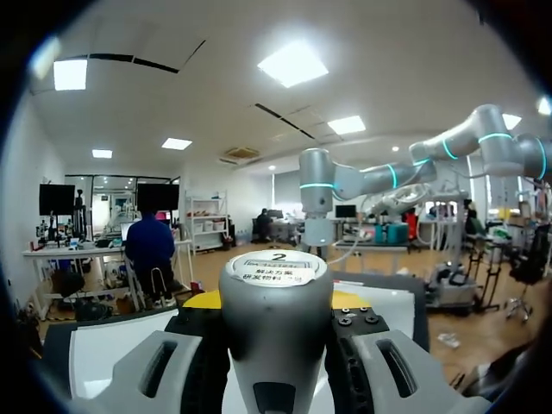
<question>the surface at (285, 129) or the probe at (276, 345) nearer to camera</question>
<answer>The probe at (276, 345), by the look of it.</answer>
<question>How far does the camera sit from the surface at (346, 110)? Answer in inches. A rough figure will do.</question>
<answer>Roughly 98 in.</answer>
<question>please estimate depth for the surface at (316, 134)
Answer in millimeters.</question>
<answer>The depth is 3470 mm.</answer>
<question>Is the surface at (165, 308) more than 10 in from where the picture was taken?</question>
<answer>Yes</answer>
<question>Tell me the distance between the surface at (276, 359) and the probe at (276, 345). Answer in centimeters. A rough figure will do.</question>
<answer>Best guess: 1 cm.</answer>
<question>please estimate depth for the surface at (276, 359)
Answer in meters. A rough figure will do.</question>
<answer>About 0.06 m.</answer>
